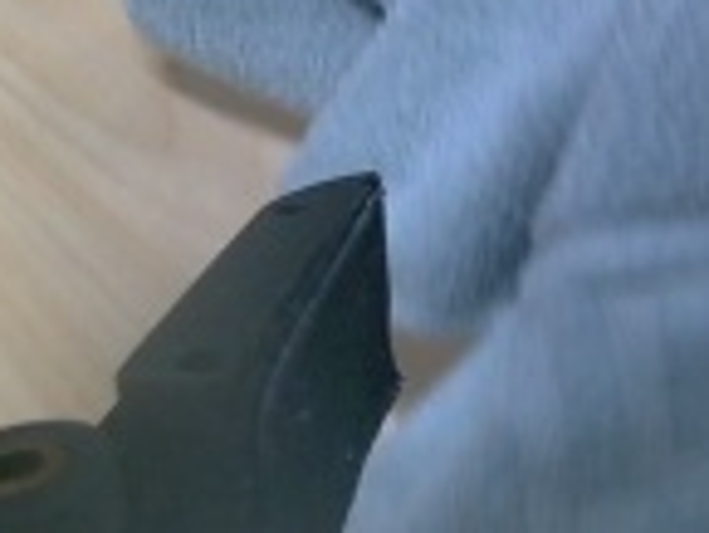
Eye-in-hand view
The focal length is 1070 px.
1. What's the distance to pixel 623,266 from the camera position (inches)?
Roughly 5.9 in from the viewpoint.
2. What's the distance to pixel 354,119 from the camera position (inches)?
Roughly 7.2 in from the viewpoint.
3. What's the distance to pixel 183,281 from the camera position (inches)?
Roughly 8.5 in from the viewpoint.
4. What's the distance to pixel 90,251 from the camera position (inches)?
Roughly 9.1 in from the viewpoint.
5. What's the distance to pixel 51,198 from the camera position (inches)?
Roughly 9.6 in from the viewpoint.
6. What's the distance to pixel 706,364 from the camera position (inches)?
Roughly 5.5 in from the viewpoint.
